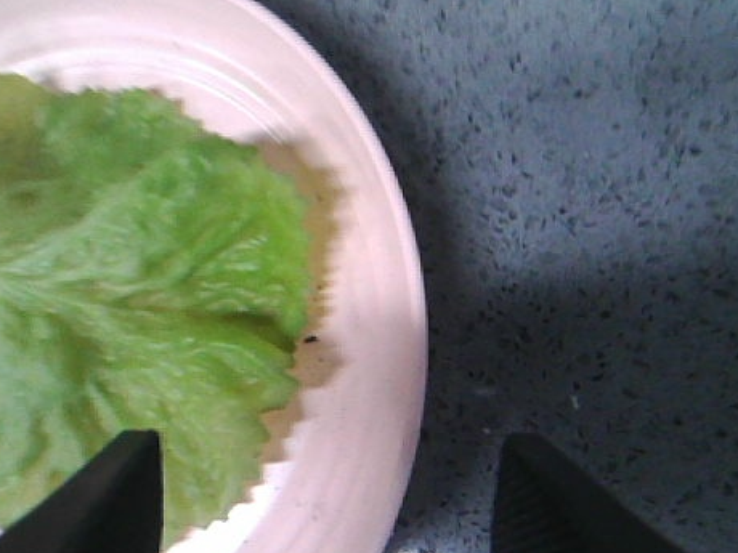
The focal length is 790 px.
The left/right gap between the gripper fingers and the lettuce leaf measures 58 mm to the left.
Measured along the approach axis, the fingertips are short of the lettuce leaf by 85 mm.
